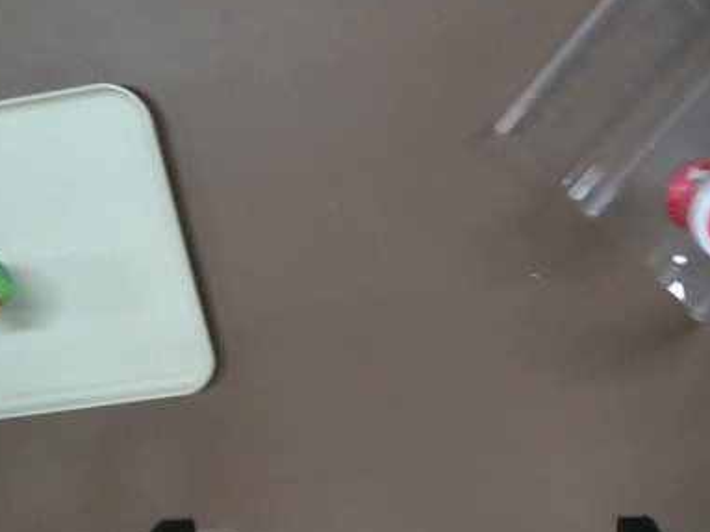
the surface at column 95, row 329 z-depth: 65.6 centimeters
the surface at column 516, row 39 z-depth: 53.4 centimeters
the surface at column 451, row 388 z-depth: 61.6 centimeters
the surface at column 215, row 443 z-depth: 66.8 centimeters
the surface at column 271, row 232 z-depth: 60.7 centimeters
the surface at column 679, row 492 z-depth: 60.5 centimeters
